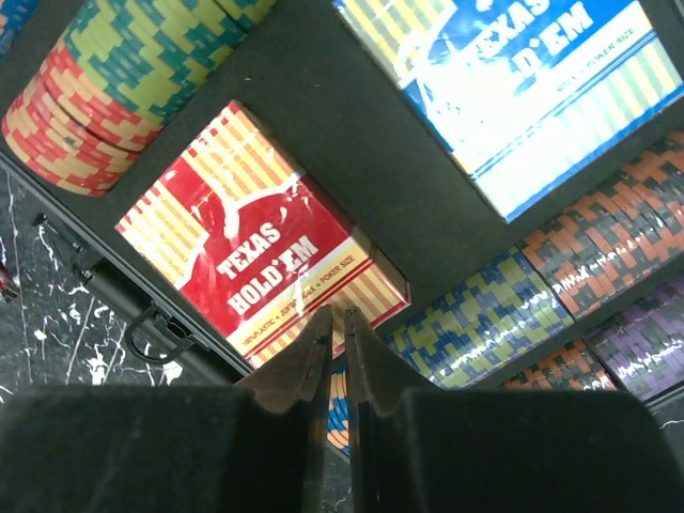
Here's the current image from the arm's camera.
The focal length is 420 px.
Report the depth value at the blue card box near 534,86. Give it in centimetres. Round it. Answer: The blue card box near 534,86 sits 13 centimetres from the camera.
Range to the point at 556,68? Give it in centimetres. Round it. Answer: The distance from the camera to the point at 556,68 is 12 centimetres.
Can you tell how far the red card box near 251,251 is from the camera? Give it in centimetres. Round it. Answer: The red card box near 251,251 sits 15 centimetres from the camera.
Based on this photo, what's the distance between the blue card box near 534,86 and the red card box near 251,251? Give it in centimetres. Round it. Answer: Taking depth into account, the blue card box near 534,86 and the red card box near 251,251 are 11 centimetres apart.
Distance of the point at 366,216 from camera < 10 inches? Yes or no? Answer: yes
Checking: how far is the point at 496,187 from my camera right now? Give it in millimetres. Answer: Measured from the camera, the point at 496,187 is 139 millimetres away.
